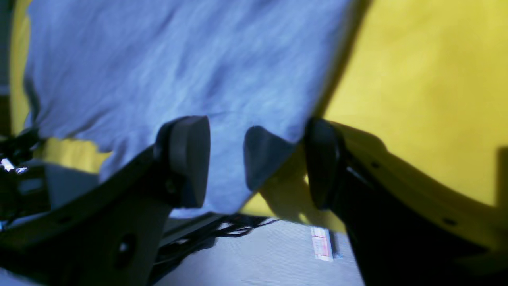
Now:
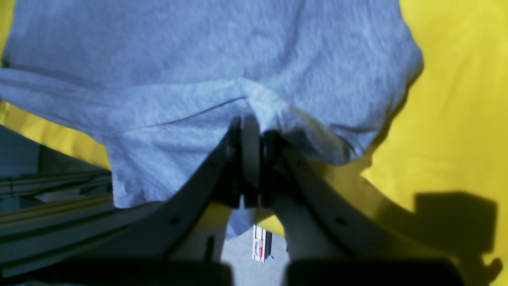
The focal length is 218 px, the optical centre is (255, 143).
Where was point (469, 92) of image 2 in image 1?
out of view
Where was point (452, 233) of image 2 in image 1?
out of view
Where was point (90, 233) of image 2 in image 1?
hidden
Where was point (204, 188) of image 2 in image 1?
on the gripper
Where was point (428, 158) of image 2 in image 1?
out of view
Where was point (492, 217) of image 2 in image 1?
out of view
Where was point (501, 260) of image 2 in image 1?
out of view
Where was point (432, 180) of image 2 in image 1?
out of view
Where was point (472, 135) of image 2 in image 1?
out of view
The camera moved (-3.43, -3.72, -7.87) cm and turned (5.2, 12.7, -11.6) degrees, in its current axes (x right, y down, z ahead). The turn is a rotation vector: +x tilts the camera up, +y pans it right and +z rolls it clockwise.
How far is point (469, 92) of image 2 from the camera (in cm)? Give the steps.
Same point in image 1: out of view, so can't triangulate
Depth ≈ 14.4 cm
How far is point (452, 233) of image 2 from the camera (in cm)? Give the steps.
Same point in image 1: out of view, so can't triangulate
Depth ≈ 14.8 cm
